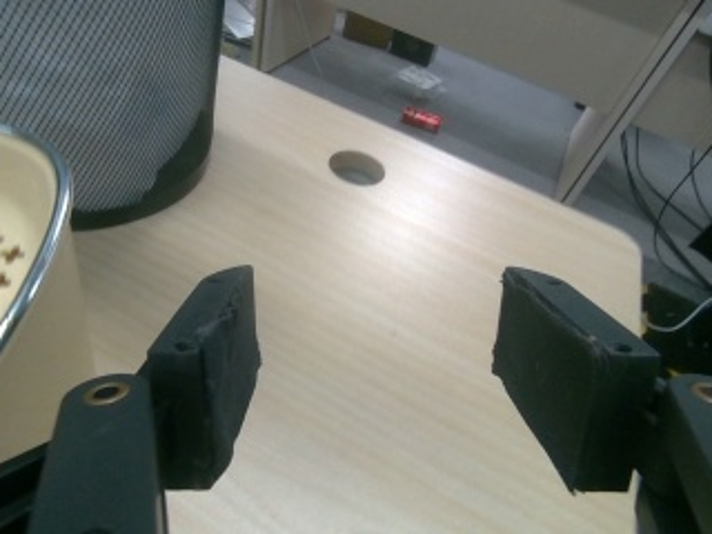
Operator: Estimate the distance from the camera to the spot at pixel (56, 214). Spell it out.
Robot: Fourteen centimetres.
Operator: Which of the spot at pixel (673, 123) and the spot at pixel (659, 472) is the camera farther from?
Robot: The spot at pixel (673, 123).
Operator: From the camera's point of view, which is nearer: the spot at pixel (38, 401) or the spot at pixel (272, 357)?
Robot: The spot at pixel (38, 401).
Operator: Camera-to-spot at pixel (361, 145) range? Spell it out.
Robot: Forty-four centimetres.
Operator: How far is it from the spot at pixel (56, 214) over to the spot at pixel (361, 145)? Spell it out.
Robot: Thirty-three centimetres.
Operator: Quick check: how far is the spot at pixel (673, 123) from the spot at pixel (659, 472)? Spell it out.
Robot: One hundred fifty-nine centimetres.
